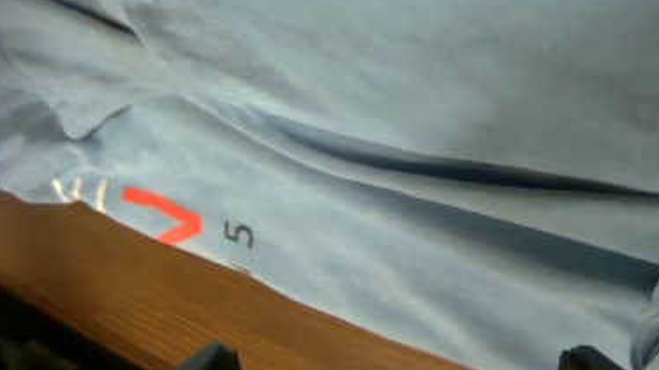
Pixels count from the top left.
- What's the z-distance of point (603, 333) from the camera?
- I'd say 6.7 inches.
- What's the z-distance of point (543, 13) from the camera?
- I'd say 5.4 inches.
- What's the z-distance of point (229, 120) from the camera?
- I'd say 8.2 inches.
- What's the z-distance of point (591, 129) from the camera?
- I'd say 5.5 inches.
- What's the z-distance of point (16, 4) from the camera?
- I'd say 9.7 inches.
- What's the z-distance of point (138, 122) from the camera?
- I'd say 10.2 inches.
